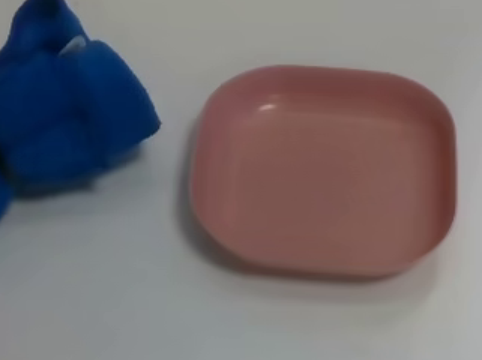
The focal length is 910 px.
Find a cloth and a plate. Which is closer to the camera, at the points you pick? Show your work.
Cloth: pixel (47, 116), depth ≈ 45.0 cm
Plate: pixel (322, 170), depth ≈ 51.7 cm
Depths: 45.0 < 51.7
Closer to the camera: cloth
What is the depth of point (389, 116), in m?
0.54
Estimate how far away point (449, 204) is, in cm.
49.6
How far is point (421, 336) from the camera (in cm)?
45.6
